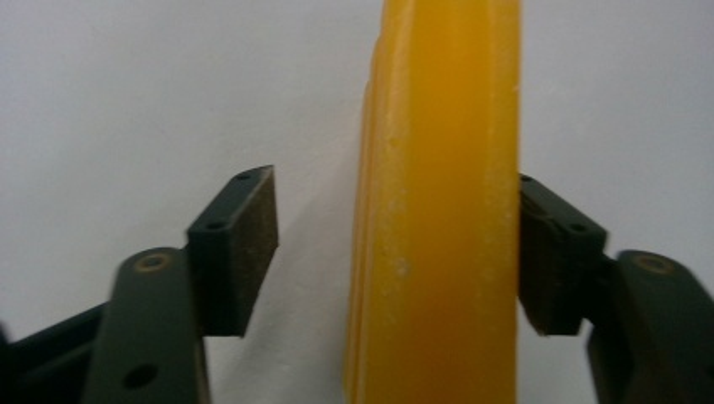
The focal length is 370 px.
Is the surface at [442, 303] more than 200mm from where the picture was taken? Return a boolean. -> false
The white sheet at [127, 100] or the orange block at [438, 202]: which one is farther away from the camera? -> white sheet
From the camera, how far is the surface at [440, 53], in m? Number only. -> 0.077
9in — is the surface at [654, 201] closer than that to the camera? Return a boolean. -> true
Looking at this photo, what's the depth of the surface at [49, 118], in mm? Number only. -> 137
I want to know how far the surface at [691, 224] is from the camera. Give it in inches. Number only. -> 5.8
